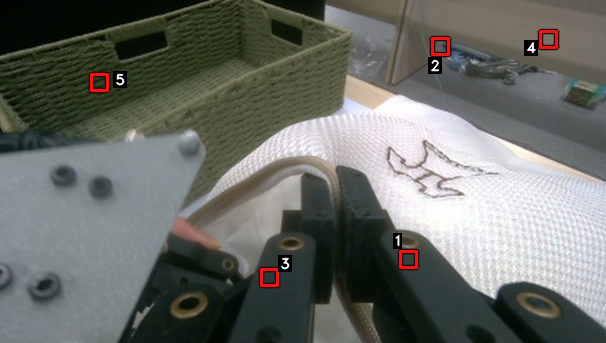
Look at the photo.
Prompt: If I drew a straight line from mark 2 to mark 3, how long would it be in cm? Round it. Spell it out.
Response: Two hundred thirty-seven centimetres

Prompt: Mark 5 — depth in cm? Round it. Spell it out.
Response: Forty-four centimetres

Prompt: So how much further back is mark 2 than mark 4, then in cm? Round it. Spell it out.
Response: Seventy-seven centimetres

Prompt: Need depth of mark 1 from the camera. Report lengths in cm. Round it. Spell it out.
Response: Seven centimetres

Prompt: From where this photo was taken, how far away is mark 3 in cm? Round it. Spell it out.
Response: Six centimetres

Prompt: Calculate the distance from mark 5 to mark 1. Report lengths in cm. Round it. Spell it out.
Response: Fifty-one centimetres

